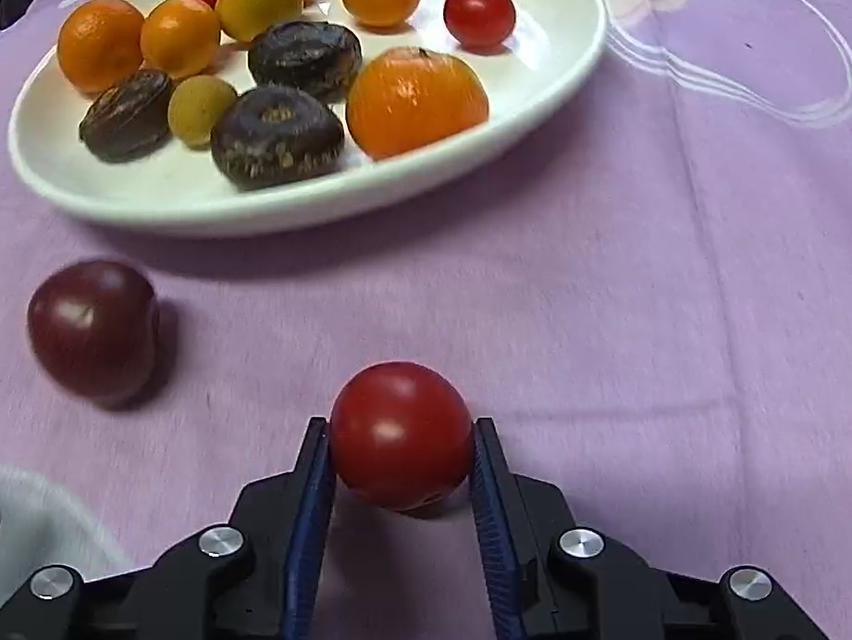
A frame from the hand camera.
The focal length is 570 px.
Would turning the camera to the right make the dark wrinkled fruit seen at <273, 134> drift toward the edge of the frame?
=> yes
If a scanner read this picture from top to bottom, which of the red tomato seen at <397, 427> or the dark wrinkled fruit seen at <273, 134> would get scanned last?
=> the red tomato
